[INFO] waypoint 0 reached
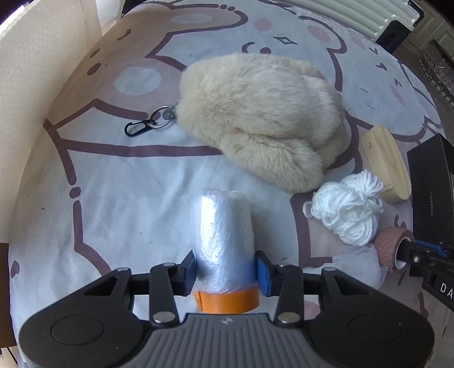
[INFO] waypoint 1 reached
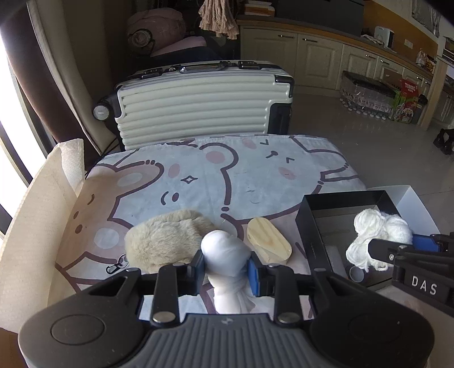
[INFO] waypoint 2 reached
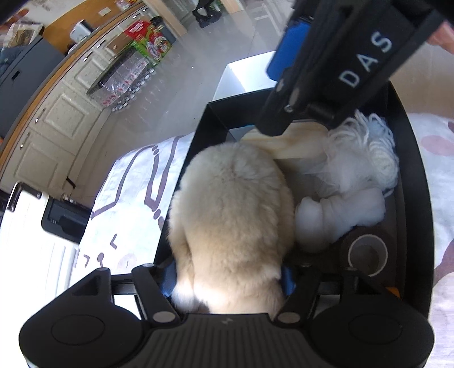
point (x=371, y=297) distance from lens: 6.2cm
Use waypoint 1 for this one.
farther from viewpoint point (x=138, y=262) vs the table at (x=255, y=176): the table at (x=255, y=176)
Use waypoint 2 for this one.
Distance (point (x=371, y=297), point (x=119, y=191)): 37.0cm
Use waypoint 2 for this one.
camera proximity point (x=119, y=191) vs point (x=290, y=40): point (x=290, y=40)
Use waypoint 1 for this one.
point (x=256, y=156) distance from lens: 51.3cm
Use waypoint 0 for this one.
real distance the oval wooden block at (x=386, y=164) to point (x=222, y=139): 18.0cm
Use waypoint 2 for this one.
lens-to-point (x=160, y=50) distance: 113.9cm
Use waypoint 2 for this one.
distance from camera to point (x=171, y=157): 29.9cm
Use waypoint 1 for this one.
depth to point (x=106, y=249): 35.8cm
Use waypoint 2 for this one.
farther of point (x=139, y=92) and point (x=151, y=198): point (x=139, y=92)
